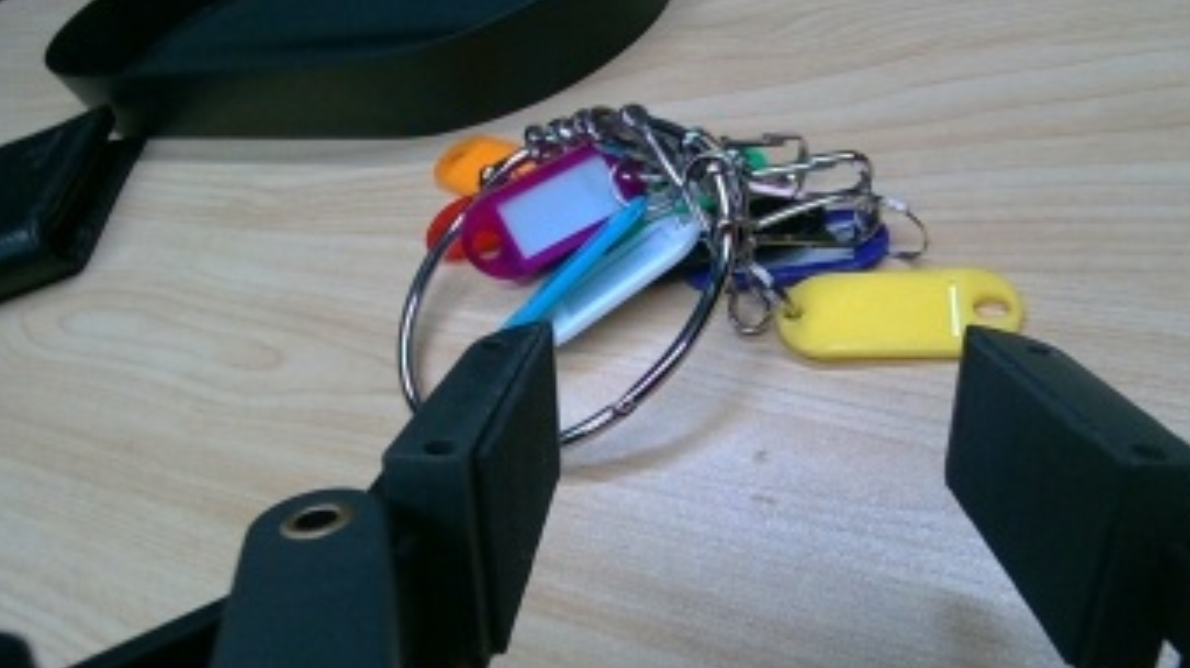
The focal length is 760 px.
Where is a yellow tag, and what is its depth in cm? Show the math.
Pixel: (869, 313)
Edges: (782, 314), (1020, 314)
Apparent size = 1020 - 782 = 238 px
Physical size ≈ 4.6 cm
Depth = focal length × physical size / apparent size = 760 × 4.6 / 238 = 14.7 cm
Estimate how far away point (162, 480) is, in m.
0.182
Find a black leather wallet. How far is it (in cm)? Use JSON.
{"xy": [36, 190], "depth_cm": 26.5}
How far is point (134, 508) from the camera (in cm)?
17.8
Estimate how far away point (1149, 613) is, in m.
0.072
